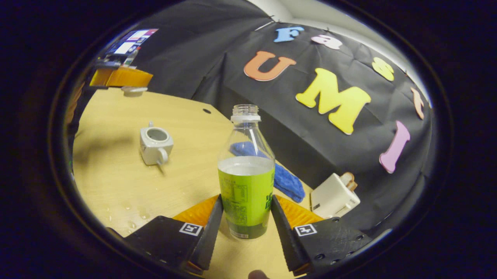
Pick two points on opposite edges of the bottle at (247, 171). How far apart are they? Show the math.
True size ≈ 5.1 cm
Edge pixels: (218, 171), (274, 171)
Apparent size = 274 - 218 = 56 px
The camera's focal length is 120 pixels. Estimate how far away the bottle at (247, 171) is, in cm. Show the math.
Depth = focal length · true size / apparent size = 120 · 5.1 / 56 = 10.9 cm
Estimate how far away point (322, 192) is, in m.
0.39
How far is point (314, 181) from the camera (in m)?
0.54
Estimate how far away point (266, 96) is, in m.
0.67
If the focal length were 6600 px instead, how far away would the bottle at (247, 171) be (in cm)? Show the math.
Depth = focal length · true size / apparent size = 6600 · 5.1 / 56 = 601.1 cm
